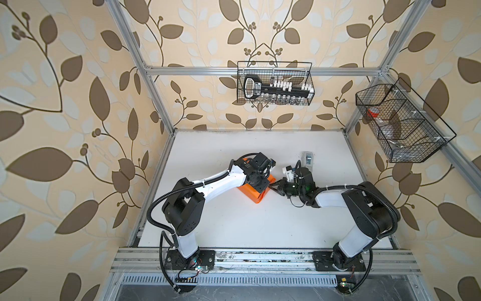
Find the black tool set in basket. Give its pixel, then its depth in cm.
(253, 88), 86.1 cm
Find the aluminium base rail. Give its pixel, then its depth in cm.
(132, 267), 74.2 cm
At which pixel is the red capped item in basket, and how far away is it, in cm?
(373, 110), 88.6 cm
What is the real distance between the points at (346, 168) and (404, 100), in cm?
42.7
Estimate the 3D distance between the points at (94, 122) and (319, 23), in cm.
96.9
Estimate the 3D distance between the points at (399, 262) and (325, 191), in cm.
49.0
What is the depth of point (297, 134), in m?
1.213
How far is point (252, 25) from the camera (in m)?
0.797
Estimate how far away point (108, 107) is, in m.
0.730
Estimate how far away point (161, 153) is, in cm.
117.6
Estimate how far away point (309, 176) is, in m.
0.747
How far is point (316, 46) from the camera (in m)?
0.858
